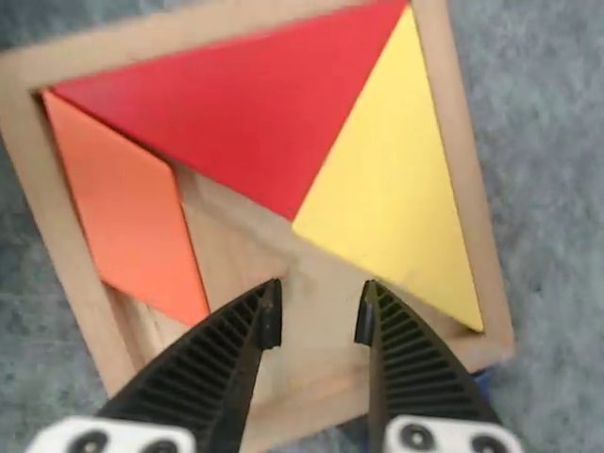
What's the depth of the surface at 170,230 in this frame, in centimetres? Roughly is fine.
12 centimeters
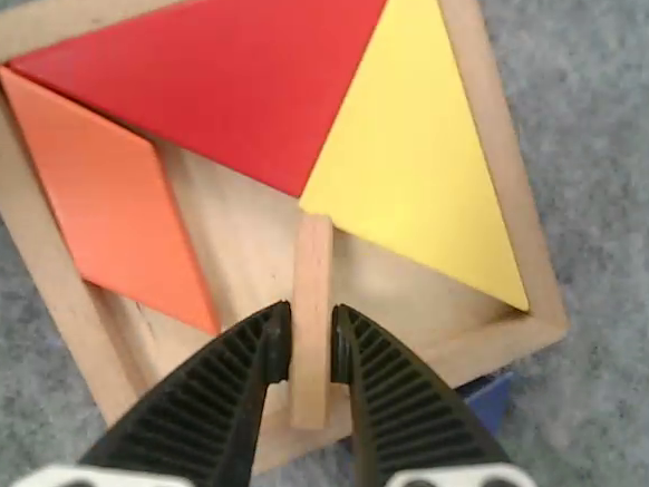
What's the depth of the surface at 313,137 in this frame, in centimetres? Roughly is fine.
12 centimeters
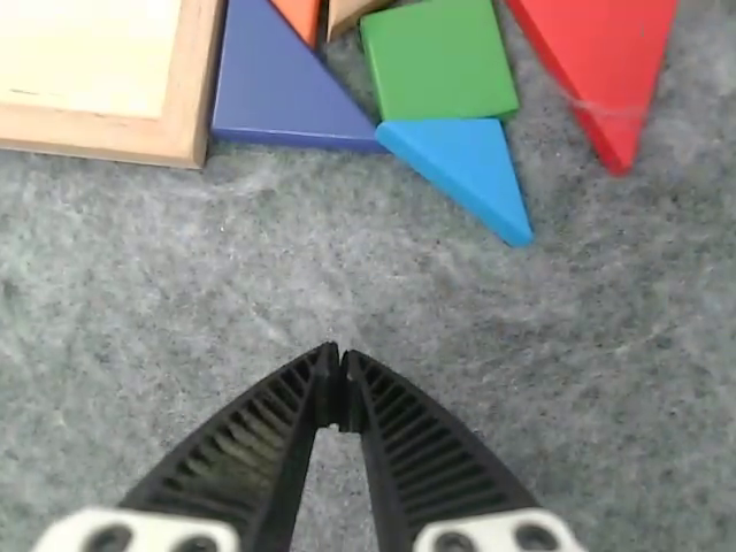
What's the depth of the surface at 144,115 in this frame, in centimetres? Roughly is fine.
14 centimeters
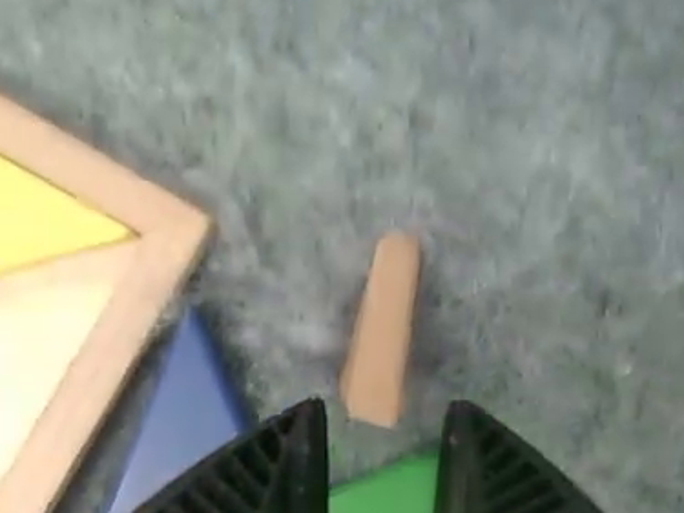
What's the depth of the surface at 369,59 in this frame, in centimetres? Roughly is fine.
18 centimeters
